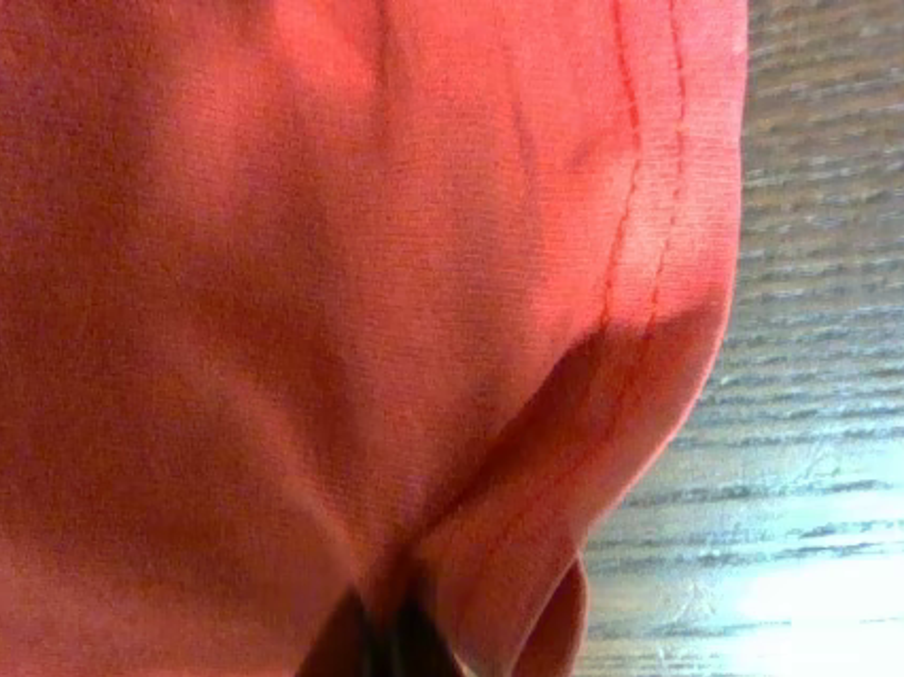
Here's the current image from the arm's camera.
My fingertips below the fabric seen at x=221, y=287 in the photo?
yes
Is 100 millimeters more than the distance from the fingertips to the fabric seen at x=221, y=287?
yes
